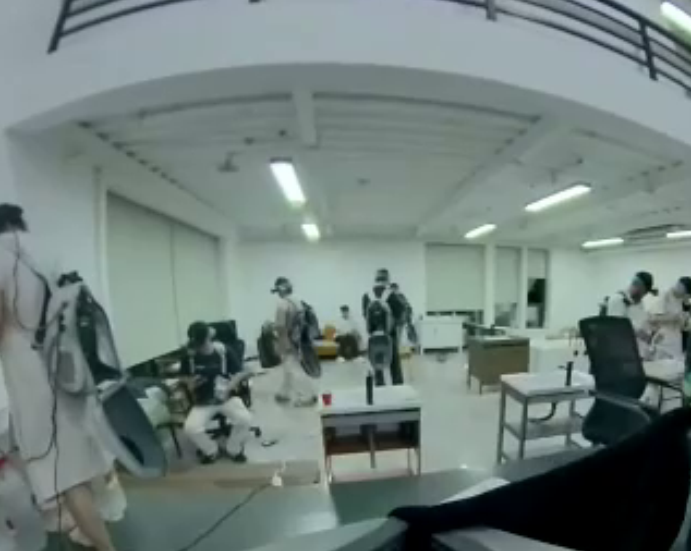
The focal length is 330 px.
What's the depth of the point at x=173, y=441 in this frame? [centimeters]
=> 279.9 centimeters
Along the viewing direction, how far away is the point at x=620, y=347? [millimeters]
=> 1307 millimeters
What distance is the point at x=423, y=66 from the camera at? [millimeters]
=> 1754 millimeters
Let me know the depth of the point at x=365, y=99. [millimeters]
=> 2513 millimeters
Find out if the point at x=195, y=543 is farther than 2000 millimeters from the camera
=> no
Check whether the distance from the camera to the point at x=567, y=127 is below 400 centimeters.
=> yes
